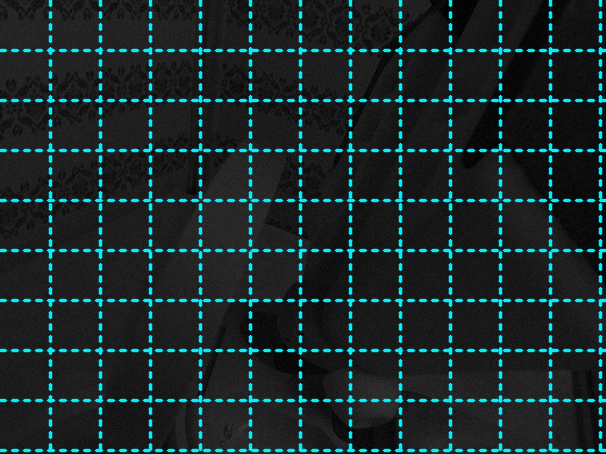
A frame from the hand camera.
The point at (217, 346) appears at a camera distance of eight centimetres.
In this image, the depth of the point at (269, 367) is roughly eight centimetres.
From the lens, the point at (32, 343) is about fifty centimetres away.
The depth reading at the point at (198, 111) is eighty-eight centimetres.
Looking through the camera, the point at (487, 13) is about seven centimetres away.
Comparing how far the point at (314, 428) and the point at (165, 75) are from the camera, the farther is the point at (165, 75).
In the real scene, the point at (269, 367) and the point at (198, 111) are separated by eighty-six centimetres, point to point.
